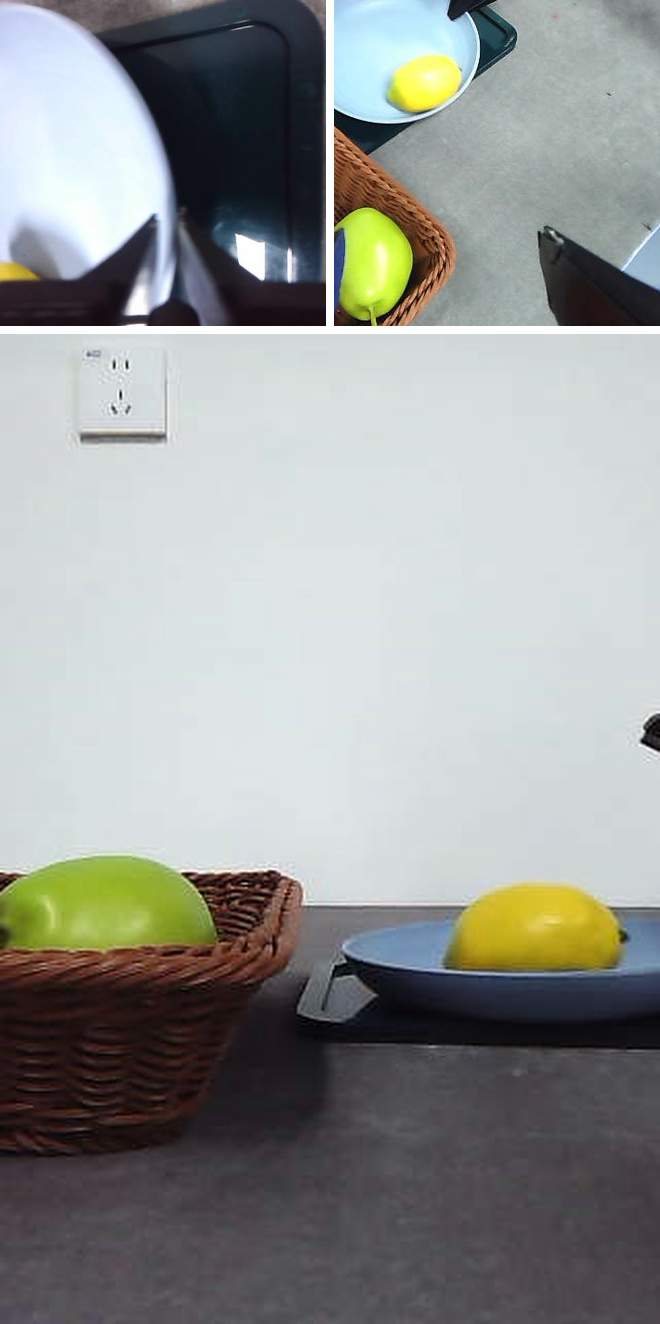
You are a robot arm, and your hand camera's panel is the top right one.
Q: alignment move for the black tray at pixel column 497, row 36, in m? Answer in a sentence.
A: The planar move that aligns the end effector with the black tray at pixel column 497, row 36 is 0.068 m right and 0.027 m up.
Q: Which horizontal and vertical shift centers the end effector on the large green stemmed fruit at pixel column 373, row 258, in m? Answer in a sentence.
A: To center the large green stemmed fruit at pixel column 373, row 258 on the tool axis, the gripper moves 0.053 m left and 0.110 m down.
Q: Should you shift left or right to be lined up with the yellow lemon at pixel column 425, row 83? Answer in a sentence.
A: Horizontally, the yellow lemon at pixel column 425, row 83 is offset from the gripper to the left.
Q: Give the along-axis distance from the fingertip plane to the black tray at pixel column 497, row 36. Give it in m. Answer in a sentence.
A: The forward offset of the black tray at pixel column 497, row 36 from the gripper's fingertips along the approach axis is 0.438 m.
